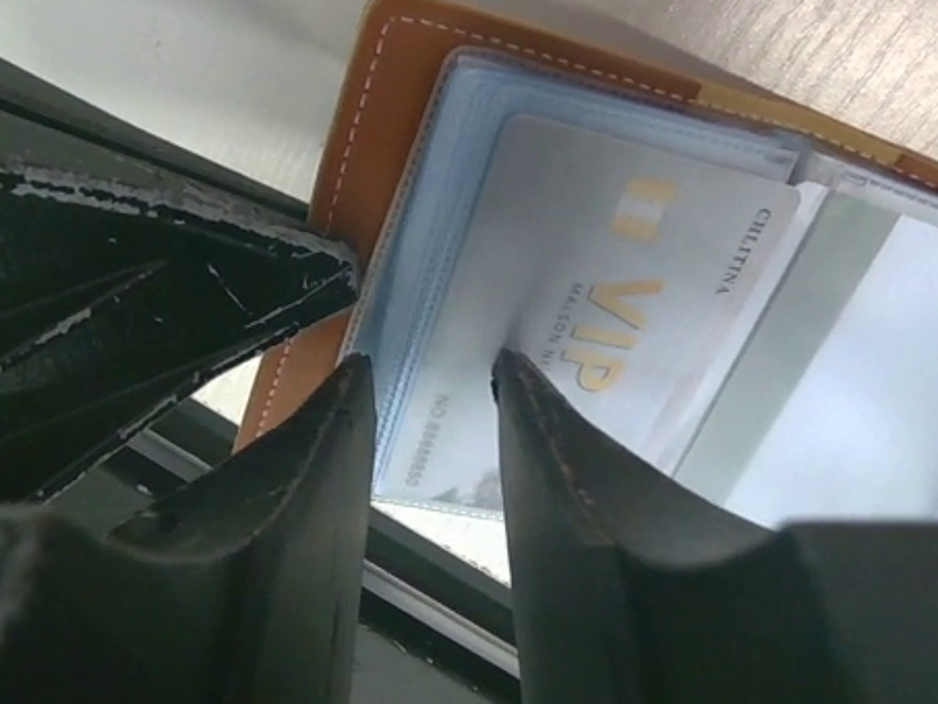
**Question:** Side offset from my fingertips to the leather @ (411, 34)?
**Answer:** Left by 0.3 cm.

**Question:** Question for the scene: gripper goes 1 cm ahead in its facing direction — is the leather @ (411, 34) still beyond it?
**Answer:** Yes.

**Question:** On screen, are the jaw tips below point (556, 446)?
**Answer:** No.

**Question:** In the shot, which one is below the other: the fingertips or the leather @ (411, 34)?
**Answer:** The fingertips.

